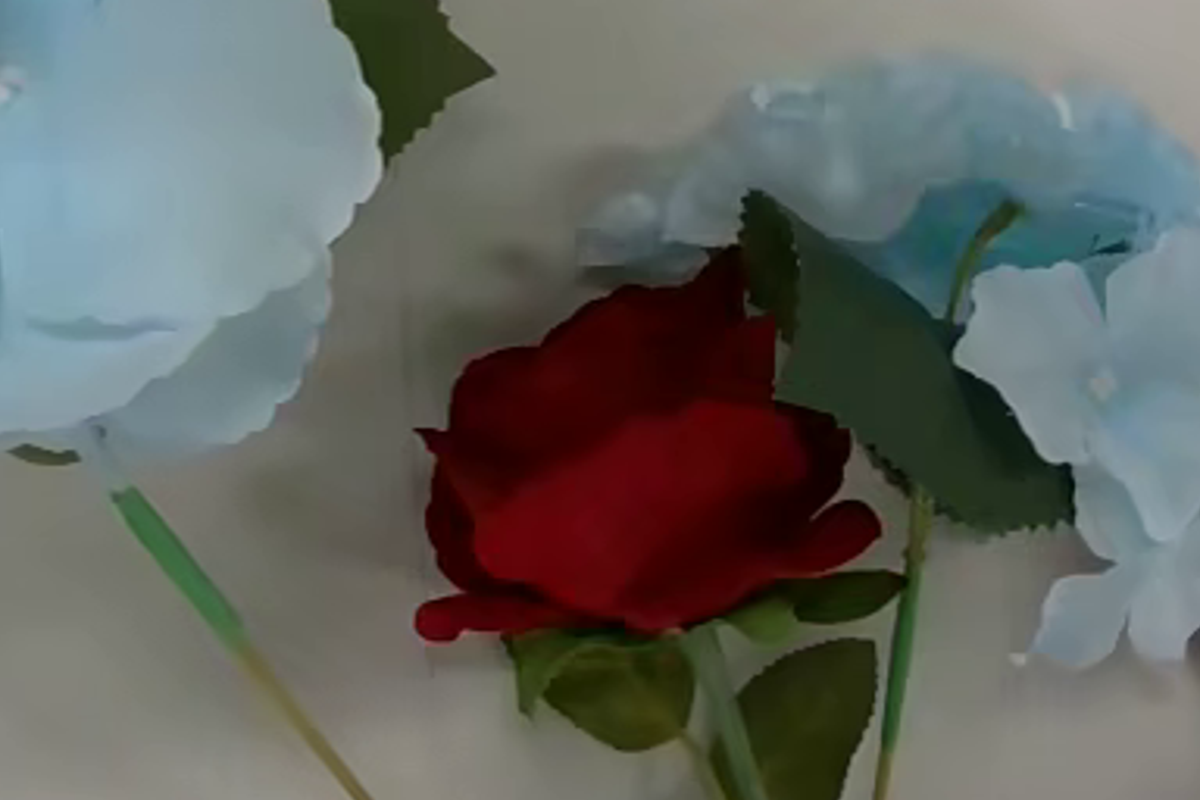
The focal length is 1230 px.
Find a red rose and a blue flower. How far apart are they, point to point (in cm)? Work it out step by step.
Red rose: pixel (639, 454), depth ≈ 20.8 cm
Blue flower: pixel (907, 164), depth ≈ 24.0 cm
Offset across the image ≈ 7.4 cm
Depth offset = 24.0 - 20.8 = 3.2 cm
Distance = √(offset across the image² + depth offset²) = √(7.4² + 3.2²) = 8.1 cm
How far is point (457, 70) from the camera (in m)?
0.254
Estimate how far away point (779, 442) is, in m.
0.218
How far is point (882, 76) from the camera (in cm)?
25.3
